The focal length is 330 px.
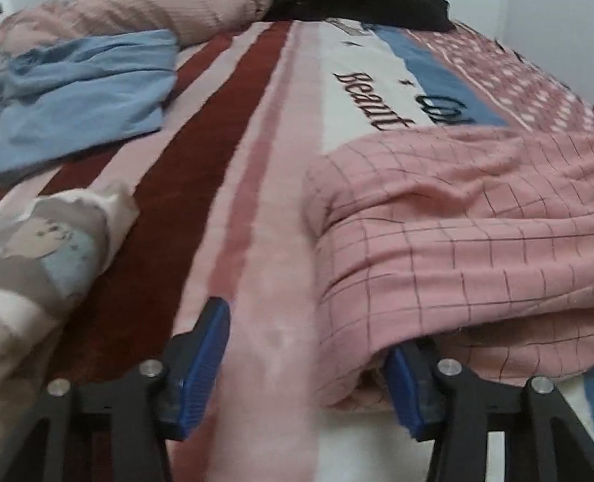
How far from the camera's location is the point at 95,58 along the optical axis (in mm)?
339

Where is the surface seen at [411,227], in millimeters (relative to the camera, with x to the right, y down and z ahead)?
(47, -5, 130)

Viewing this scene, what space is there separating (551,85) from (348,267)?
646 millimetres

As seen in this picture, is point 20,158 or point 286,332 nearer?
point 286,332

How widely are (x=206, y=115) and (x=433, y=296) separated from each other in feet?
1.09

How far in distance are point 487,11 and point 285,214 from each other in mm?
2976

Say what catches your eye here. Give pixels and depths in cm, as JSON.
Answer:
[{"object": "pink checked pants", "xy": [490, 243], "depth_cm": 11.6}, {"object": "pink duvet", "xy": [161, 12], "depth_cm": 57.8}, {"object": "blue garment", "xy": [82, 98], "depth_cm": 31.4}]

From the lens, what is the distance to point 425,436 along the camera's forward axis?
0.06 metres

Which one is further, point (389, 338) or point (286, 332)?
point (286, 332)

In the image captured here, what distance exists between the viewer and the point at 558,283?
0.321 feet

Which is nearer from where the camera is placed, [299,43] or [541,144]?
[541,144]

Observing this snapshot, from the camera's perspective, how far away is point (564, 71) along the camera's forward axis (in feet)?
4.71

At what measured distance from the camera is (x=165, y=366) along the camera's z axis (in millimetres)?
76

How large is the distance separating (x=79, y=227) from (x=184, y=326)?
8.2 centimetres

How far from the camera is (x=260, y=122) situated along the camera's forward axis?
323mm

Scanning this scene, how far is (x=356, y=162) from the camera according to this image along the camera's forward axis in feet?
0.56

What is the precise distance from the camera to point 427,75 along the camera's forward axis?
42.7 cm

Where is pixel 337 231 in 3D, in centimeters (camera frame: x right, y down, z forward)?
(1.8, -0.4, 14.6)
